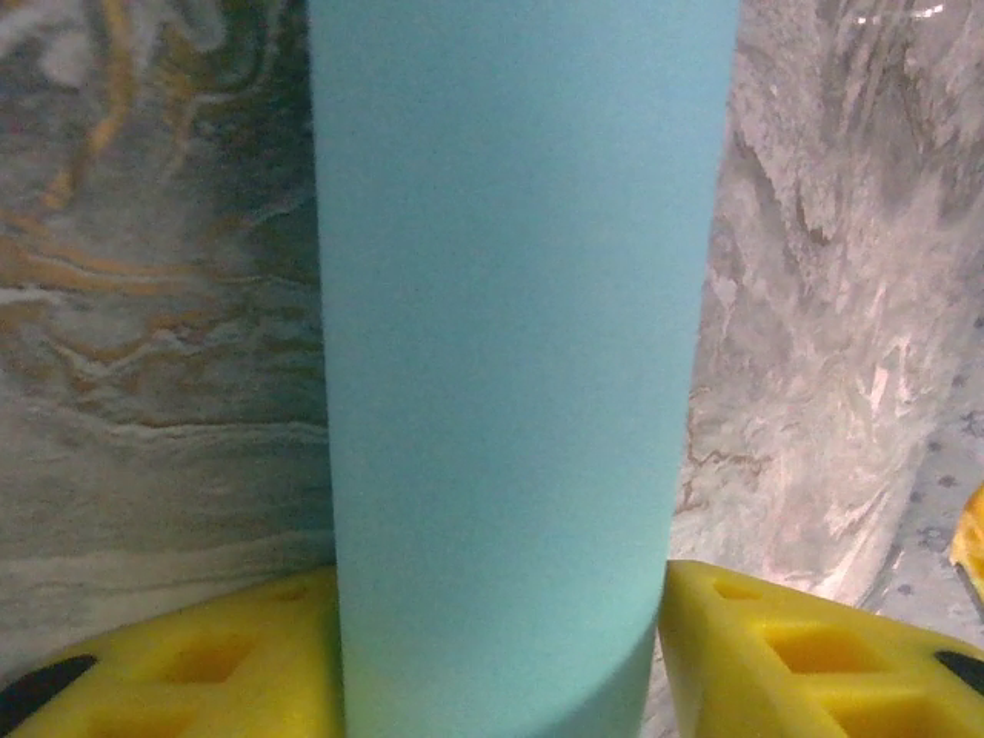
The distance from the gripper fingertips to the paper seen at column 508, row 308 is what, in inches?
My estimate: 2.2 in.
